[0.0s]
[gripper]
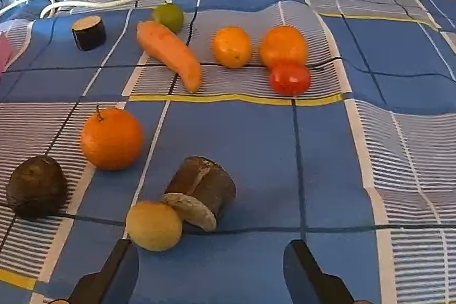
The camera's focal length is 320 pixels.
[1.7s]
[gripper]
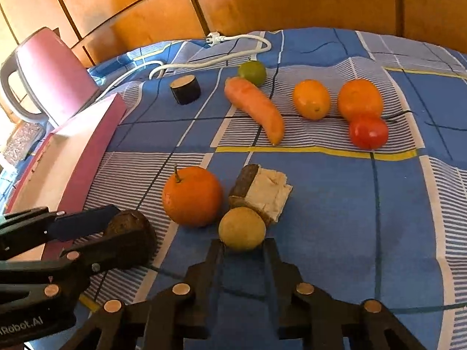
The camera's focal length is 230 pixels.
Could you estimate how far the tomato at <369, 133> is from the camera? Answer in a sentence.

The image puts the tomato at <369, 133> at a depth of 139 mm.

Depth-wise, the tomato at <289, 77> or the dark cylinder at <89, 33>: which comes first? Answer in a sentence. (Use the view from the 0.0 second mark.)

Between the dark cylinder at <89, 33> and the tomato at <289, 77>, the nearer to the camera turns out to be the tomato.

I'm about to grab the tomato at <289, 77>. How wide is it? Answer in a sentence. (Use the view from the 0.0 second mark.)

A grasp on the tomato at <289, 77> requires a jaw opening of about 30 mm.

